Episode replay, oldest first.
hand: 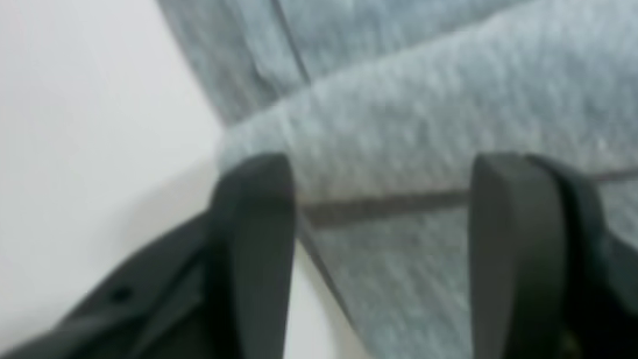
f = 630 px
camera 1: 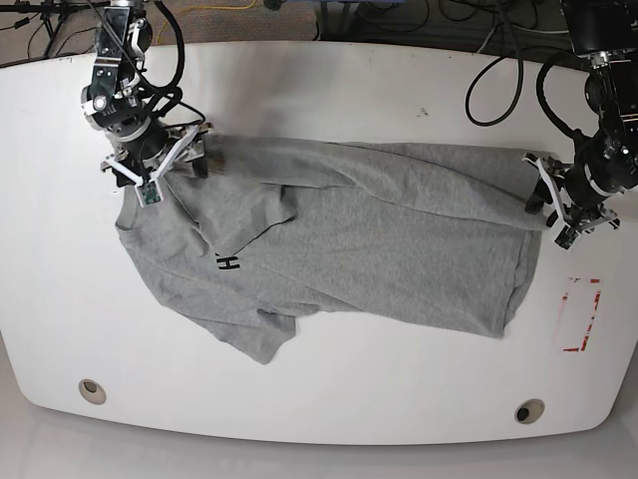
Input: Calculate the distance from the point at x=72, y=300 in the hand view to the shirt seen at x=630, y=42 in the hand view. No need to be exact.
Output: 20 centimeters
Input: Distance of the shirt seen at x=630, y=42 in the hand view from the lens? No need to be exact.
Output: 17 centimeters
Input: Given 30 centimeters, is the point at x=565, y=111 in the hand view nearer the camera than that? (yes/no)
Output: yes
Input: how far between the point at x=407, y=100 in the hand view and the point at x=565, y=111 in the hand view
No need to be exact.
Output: 5 centimeters
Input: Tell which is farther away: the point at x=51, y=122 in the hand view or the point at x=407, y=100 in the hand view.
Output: the point at x=51, y=122 in the hand view
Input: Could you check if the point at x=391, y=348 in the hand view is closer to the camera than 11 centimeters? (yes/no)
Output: no
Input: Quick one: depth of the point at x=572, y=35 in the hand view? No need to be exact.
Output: 17 centimeters
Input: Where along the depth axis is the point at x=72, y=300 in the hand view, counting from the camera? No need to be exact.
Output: 23 centimeters
